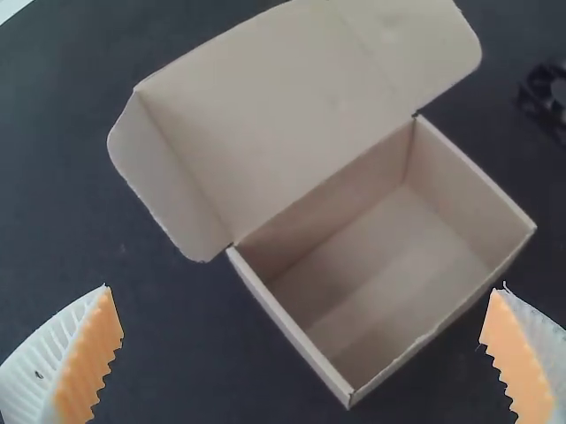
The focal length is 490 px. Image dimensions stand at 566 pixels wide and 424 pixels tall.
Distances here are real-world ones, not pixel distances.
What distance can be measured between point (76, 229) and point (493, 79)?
1.554 ft

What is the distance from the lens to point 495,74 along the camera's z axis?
49.2 cm

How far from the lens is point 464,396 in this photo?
343 millimetres

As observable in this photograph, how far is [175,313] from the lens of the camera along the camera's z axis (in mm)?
393

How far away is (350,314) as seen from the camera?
15.01 inches

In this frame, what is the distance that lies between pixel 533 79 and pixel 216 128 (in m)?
0.375

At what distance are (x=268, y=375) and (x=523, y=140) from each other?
1.099ft

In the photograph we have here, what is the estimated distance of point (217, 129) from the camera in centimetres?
31.7

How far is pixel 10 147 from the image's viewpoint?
50.5 cm

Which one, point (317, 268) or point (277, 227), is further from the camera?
point (317, 268)

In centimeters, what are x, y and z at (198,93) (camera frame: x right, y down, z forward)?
(-7.1, -8.6, 31.2)

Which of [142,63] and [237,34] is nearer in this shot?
[237,34]

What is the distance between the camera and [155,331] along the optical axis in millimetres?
386

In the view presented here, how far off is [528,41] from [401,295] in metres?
0.378

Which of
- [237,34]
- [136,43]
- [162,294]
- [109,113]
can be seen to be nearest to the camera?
[237,34]

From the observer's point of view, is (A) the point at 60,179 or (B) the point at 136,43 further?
(B) the point at 136,43

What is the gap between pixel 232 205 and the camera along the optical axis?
0.319 metres

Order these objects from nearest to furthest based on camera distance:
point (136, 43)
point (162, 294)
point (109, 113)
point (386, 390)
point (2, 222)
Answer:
point (386, 390), point (162, 294), point (2, 222), point (109, 113), point (136, 43)

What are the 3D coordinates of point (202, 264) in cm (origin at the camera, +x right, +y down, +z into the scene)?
(-8.9, 3.8, 41.2)

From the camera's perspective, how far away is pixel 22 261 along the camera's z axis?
42.7 cm

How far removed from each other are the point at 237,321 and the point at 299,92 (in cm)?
18.7

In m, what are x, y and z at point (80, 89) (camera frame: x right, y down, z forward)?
(-0.282, -0.165, 0.534)

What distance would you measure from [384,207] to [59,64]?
0.483 metres
